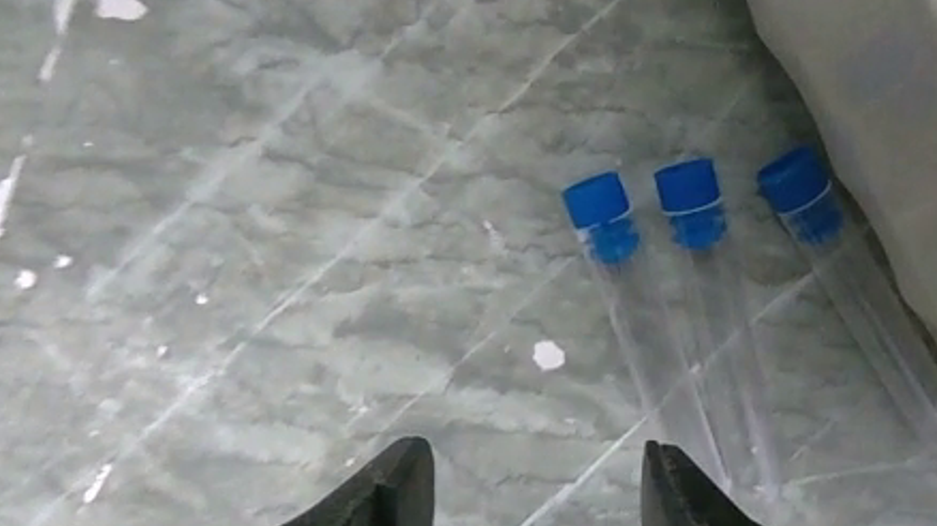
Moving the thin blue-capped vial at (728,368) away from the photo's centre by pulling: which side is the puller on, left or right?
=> right
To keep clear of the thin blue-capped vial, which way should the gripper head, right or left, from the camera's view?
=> left
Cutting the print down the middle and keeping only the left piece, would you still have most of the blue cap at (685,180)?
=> no
